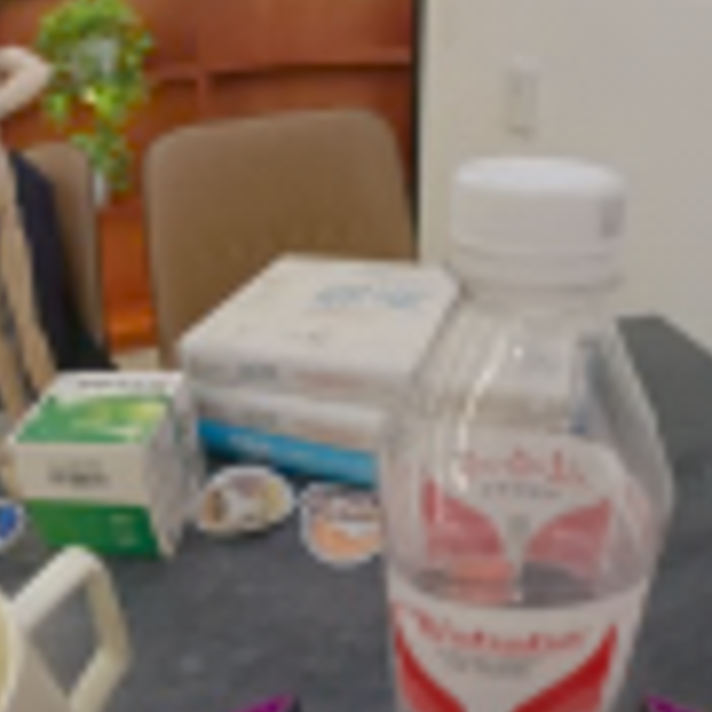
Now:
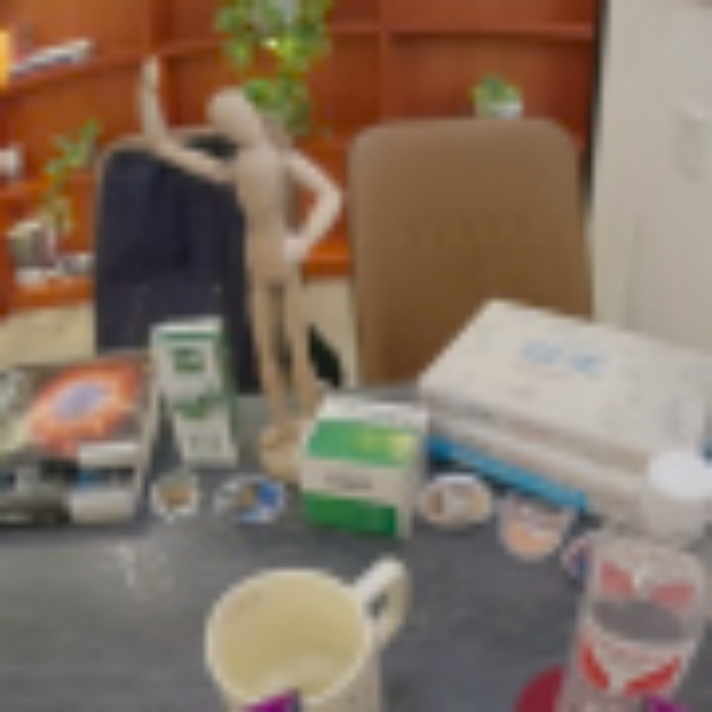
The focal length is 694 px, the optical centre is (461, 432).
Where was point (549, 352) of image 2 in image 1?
[353, 292]
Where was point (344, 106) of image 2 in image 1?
hidden
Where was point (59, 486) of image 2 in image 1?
out of view
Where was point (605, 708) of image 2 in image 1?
out of view
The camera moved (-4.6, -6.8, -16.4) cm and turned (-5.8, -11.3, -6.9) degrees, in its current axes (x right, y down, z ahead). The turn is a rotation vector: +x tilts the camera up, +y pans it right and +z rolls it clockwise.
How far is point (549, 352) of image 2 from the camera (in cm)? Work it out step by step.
Same point in image 1: (353, 292)
Lens distortion: small
With the camera's turn undone = (353, 292) rotated by (5.8, 11.3, 6.9) degrees = (512, 215)
Disparity in y = 215 - 352 = -137 px
Pixels from centre = 215 - 432 = -217 px
Depth = (focal length · move down - pixels from centre · move ahead) / disparity = (694 · (-6.8) - (-217) · (-16.4)) / (-137) = (-4719.2 - 3558.8) / (-137) = -8278 / (-137) = 60.4 cm
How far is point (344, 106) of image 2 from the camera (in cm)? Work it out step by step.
Same point in image 1: hidden, so can't triangulate
Depth ≈ 229.5 cm
